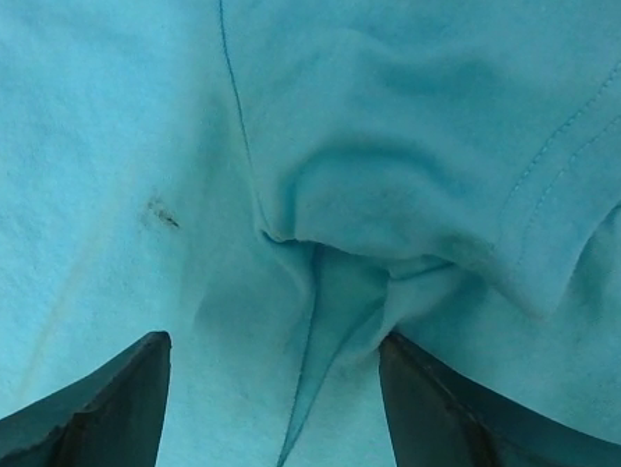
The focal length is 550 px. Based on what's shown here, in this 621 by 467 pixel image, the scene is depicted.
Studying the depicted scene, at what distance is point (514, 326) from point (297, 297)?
56mm

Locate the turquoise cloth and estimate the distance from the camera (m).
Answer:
(343,292), 0.147 m

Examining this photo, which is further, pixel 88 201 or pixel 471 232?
pixel 88 201

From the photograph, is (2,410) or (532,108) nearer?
(532,108)

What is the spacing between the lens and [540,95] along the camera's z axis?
0.125 m

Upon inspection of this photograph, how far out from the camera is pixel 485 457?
0.245ft

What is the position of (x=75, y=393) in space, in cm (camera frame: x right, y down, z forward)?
(-4.2, 2.9, 9.4)

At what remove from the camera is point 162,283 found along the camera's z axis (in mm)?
159

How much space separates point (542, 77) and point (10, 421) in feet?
0.407

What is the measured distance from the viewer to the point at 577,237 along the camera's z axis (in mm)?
126

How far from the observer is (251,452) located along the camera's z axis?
0.161 m

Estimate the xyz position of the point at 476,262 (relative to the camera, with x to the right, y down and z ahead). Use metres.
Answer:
(0.039, 0.007, 0.129)

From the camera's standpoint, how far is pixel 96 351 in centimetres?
16.8

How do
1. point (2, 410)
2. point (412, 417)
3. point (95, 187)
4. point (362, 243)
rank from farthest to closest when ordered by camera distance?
point (2, 410), point (95, 187), point (362, 243), point (412, 417)

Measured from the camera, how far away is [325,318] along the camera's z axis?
150mm

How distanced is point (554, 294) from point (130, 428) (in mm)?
98

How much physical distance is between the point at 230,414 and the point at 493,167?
0.332 ft

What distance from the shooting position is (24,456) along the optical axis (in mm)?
63
